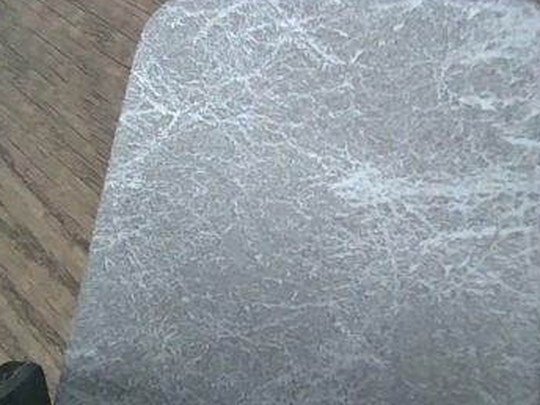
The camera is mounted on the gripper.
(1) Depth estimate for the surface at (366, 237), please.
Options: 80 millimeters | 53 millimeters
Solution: 80 millimeters
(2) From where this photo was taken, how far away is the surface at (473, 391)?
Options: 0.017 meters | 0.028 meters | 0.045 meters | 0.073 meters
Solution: 0.073 meters
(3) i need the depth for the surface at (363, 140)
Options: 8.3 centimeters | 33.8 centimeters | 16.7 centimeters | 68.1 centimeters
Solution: 8.3 centimeters
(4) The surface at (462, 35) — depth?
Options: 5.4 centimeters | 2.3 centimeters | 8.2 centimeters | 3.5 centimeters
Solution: 8.2 centimeters
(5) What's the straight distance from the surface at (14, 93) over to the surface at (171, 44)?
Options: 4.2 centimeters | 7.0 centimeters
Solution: 7.0 centimeters
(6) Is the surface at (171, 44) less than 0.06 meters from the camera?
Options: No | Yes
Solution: No
